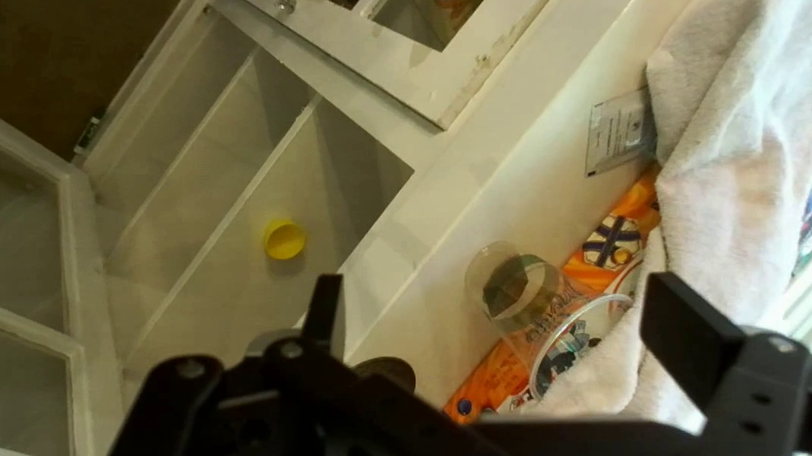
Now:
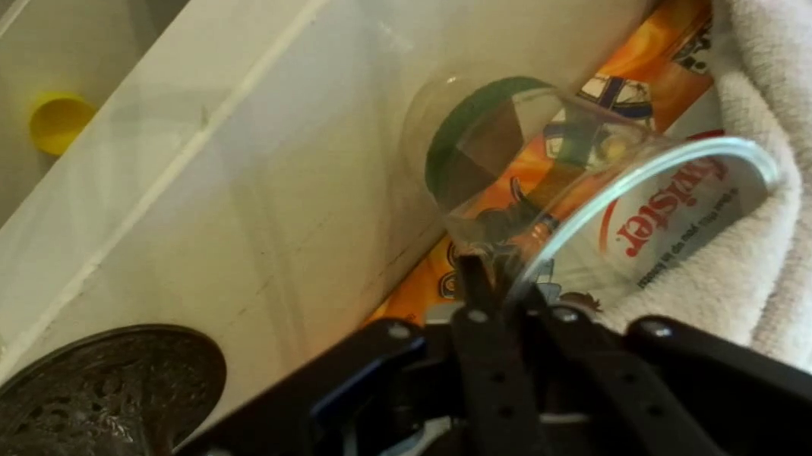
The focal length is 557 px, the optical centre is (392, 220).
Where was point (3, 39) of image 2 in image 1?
[253, 192]
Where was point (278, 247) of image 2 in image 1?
[442, 318]
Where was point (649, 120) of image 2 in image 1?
[638, 241]
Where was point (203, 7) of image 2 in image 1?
[405, 210]
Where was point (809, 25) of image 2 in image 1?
[698, 202]
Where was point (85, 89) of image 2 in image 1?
[295, 218]
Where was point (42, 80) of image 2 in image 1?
[271, 214]
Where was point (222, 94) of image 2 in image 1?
[421, 255]
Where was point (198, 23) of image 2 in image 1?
[404, 219]
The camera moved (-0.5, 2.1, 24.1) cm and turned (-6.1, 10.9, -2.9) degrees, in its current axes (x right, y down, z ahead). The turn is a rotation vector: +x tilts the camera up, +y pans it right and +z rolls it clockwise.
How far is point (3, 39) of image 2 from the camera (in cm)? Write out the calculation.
Same point in image 1: (253, 192)
Lens distortion: small
Without the rotation = (253, 192) rotated by (6.1, -10.9, 2.9) degrees = (134, 117)
Disparity in x = 134 - 3 = 131 px
Pixels from centre = 134 - 392 = -258 px
Depth = (focal length * move right - pixels from centre * move ahead) / disparity = (557 * (-0.5) - (-258) * 24.1) / 131 = (-278.5 - (-6217.8)) / 131 = 5939.3 / 131 = 45.3 cm
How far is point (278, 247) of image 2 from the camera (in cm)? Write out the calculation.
Same point in image 1: (442, 318)
Lens distortion: small
Without the rotation = (442, 318) rotated by (6.1, -10.9, 2.9) degrees = (332, 257)
Disparity in x = 332 - 278 = 54 px
Pixels from centre = 332 - 392 = -60 px
Depth = (focal length * move right - pixels from centre * move ahead) / disparity = (557 * (-0.5) - (-60) * 24.1) / 54 = (-278.5 - (-1446)) / 54 = 1167.5 / 54 = 21.6 cm
